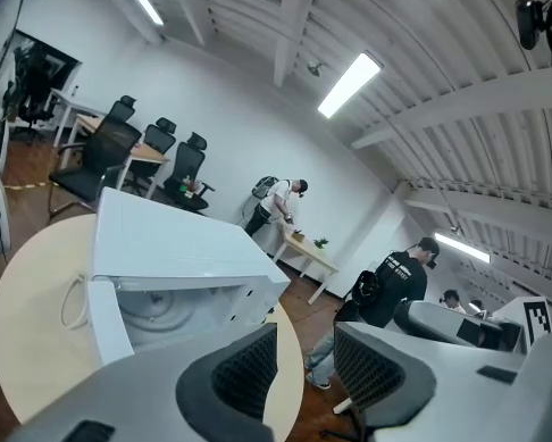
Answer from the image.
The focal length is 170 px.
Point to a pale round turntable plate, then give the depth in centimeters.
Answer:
155,306, 38.2 centimeters
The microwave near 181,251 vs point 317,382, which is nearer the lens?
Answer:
microwave near 181,251
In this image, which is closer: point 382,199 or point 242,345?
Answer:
point 242,345
